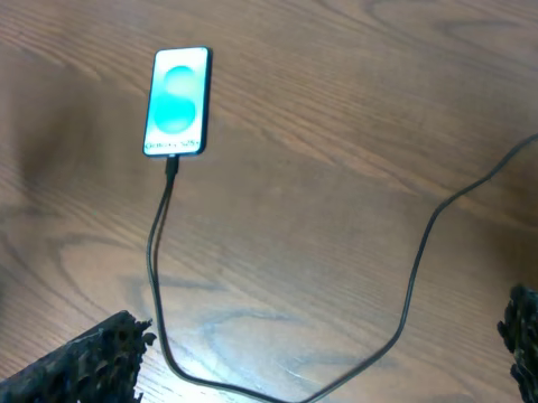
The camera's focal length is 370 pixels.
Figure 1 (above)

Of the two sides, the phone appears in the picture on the left.
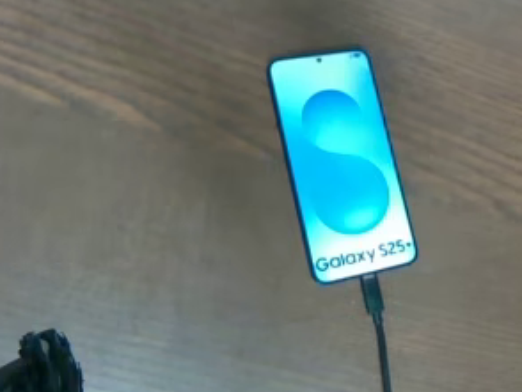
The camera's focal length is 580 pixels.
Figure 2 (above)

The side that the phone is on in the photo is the right.
